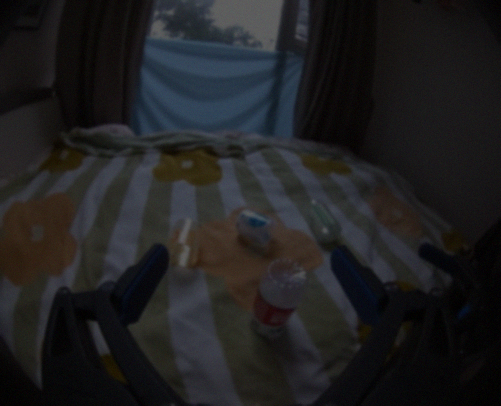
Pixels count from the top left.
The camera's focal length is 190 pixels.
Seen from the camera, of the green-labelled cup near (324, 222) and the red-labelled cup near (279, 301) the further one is the green-labelled cup.
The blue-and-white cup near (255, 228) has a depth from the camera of 38.9 centimetres.
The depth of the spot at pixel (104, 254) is 29.1 centimetres.
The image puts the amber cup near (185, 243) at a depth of 31.4 centimetres.
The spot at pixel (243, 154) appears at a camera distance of 77.4 centimetres.
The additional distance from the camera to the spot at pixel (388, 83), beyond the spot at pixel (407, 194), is 23.9 centimetres.
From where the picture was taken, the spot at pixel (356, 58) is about 96.2 centimetres away.
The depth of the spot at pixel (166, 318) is 22.4 centimetres.
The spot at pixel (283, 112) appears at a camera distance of 127.2 centimetres.
